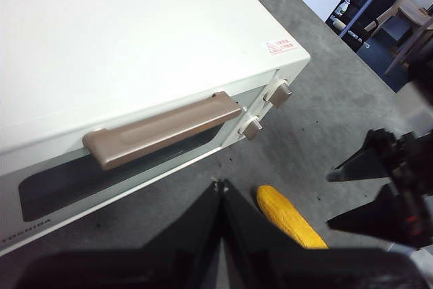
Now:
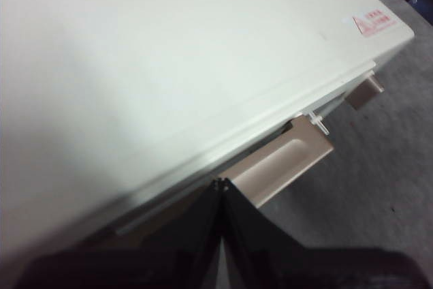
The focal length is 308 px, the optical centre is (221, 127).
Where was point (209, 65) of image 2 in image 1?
[167, 55]
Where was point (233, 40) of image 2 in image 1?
[184, 44]
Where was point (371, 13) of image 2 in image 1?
[280, 41]
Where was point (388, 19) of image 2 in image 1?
[292, 45]
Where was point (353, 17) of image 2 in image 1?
[267, 42]
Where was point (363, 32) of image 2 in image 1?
[272, 51]
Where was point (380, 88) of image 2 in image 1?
[289, 92]
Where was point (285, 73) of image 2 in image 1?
[215, 66]
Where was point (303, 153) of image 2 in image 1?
[221, 110]
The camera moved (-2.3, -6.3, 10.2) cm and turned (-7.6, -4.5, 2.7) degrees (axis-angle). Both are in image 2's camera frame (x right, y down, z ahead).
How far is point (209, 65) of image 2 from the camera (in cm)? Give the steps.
Same point in image 1: (167, 55)
Lens distortion: small
With the camera's turn undone = (167, 55) rotated by (7.6, 4.5, -2.7) degrees = (186, 14)
Parallax in y = 14 - 65 = -51 px
Pixels from centre = 14 - 127 = -113 px
Depth = (focal length * move down - pixels from centre * move ahead) / parallax = (308 * (-6.3) - (-113) * 10.2) / (-51) = (-1940.4 - (-1152.6)) / (-51) = -787.8 / (-51) = 15.4 cm
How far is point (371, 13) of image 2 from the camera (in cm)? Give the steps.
Same point in image 1: (280, 41)
Lens distortion: small
With the camera's turn undone = (280, 41) rotated by (7.6, 4.5, -2.7) degrees = (304, -11)
Parallax in x = 304 - 371 = -67 px
Pixels from centre = 304 - 221 = 83 px
Depth = (focal length * move right - pixels from centre * move ahead) / parallax = (308 * (-2.3) - 83 * 10.2) / (-67) = (-708.4 - 846.6) / (-67) = -1555 / (-67) = 23.2 cm
